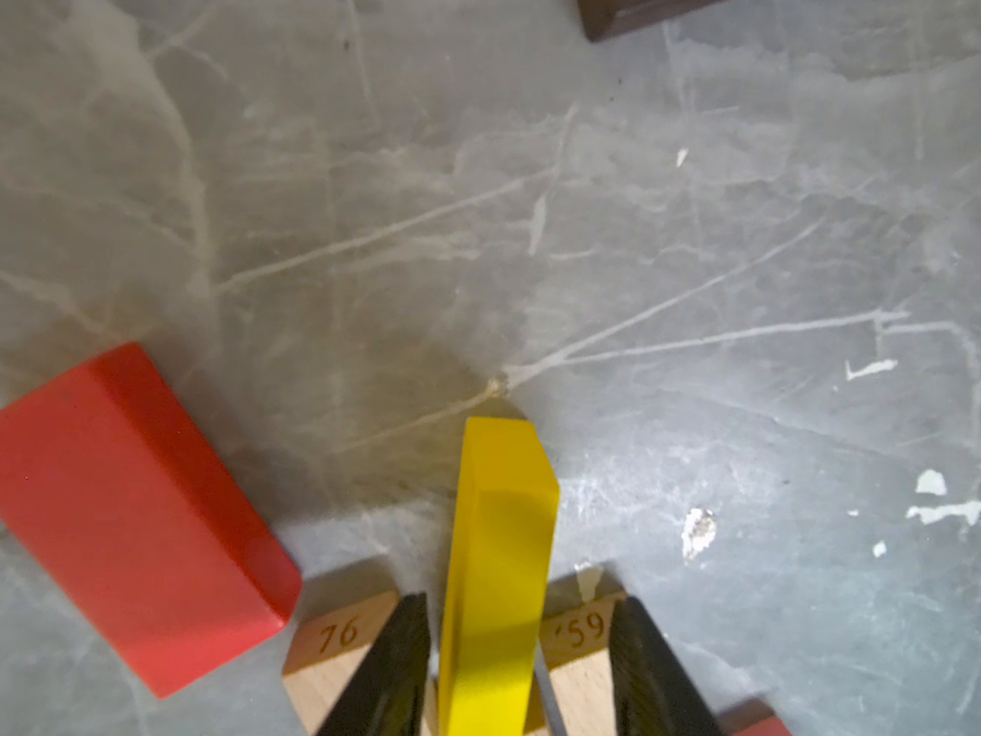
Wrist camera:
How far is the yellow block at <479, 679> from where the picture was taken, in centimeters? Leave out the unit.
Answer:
9.4
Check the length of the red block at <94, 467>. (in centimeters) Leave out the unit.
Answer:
6.0
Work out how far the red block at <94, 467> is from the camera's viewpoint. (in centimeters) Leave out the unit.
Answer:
9.1
